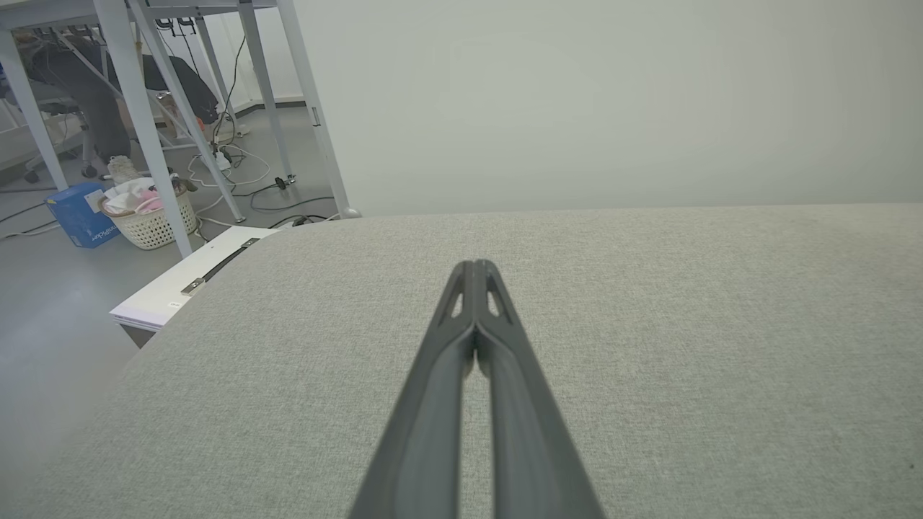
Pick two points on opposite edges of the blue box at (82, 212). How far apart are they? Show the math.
Actual size ≈ 23.2 cm
Opposite edges: (71, 186), (97, 246)
Size in the image = √((97 − 71)² + (246 − 186)²) = 65 px
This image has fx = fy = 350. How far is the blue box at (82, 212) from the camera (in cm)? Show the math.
Depth = focal length × actual size / size in the image = 350 × 23.2 / 65 = 124.9 cm
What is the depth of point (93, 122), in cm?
168.7
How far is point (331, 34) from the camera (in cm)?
57.0
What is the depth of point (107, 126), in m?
1.710
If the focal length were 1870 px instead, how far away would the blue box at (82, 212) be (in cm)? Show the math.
Depth = focal length × actual size / size in the image = 1870 × 23.2 / 65 = 667.4 cm
